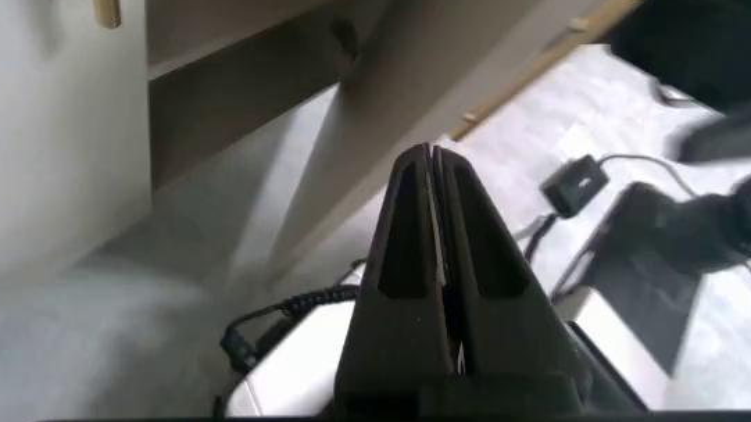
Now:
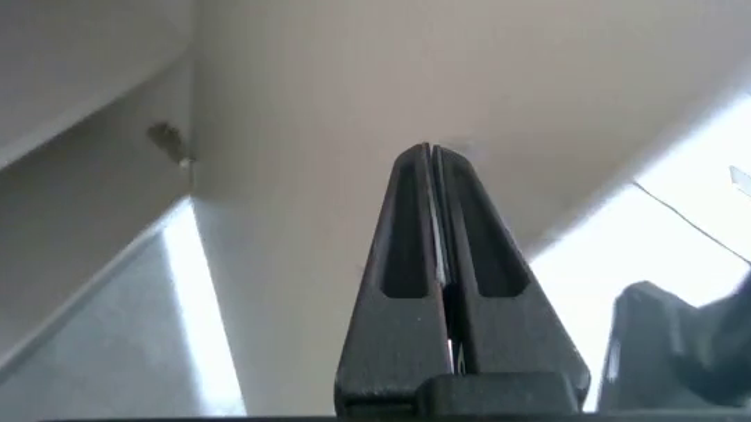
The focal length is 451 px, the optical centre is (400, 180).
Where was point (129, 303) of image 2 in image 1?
[278, 158]
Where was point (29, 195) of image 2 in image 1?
[238, 49]
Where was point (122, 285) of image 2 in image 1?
[275, 142]
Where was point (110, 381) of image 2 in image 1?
[257, 212]
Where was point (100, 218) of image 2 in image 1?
[284, 83]
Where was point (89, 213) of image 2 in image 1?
[277, 76]
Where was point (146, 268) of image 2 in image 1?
[293, 135]
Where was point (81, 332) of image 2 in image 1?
[242, 169]
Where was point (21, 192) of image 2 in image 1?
[232, 45]
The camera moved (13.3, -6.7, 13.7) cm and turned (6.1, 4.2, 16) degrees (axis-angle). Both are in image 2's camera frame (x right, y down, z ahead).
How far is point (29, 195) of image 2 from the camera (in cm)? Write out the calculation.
Same point in image 1: (238, 49)
Lens distortion: too large to triangulate
Depth by eye ≈ 57.8 cm
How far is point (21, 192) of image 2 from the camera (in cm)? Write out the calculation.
Same point in image 1: (232, 45)
Lens distortion: too large to triangulate
Depth by eye ≈ 57.6 cm
